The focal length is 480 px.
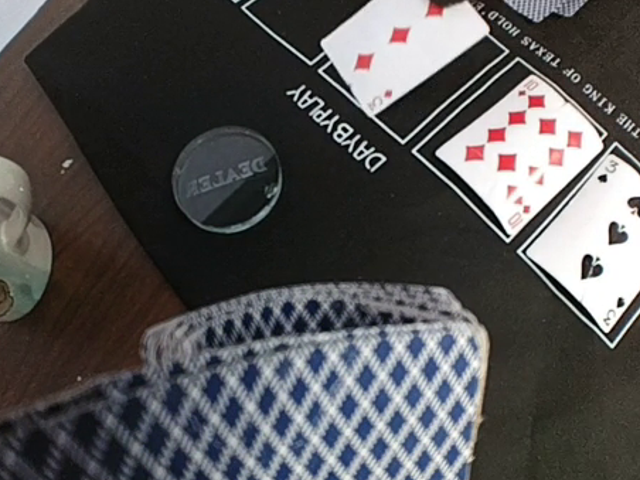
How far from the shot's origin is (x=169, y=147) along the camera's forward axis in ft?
0.880

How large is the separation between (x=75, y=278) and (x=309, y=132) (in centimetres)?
16.4

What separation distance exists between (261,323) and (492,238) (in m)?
0.188

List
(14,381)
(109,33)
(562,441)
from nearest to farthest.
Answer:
1. (562,441)
2. (14,381)
3. (109,33)

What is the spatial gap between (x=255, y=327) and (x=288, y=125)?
8.33 inches

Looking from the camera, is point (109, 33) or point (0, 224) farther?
point (109, 33)

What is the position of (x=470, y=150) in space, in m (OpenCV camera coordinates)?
(0.079, -0.047, 0.240)

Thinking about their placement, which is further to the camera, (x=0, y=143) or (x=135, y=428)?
(x=0, y=143)

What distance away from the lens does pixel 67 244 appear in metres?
0.270

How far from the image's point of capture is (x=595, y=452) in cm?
18.9

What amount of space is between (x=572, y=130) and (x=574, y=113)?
0.038 feet

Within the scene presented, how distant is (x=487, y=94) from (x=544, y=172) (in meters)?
0.057

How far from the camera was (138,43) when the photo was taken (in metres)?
0.292

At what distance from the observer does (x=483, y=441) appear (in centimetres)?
20.1

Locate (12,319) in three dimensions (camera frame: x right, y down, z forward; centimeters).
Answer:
(-19.3, 4.8, 25.3)

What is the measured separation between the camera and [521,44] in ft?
0.856

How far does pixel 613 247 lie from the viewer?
0.710 feet

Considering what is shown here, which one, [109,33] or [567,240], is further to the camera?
[109,33]

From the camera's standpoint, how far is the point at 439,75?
0.262 metres

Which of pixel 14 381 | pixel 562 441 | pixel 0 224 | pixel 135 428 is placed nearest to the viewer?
pixel 135 428

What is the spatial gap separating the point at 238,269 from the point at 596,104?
228mm

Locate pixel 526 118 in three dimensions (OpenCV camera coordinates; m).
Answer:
(0.114, -0.068, 0.241)

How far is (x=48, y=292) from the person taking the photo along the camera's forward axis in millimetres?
263
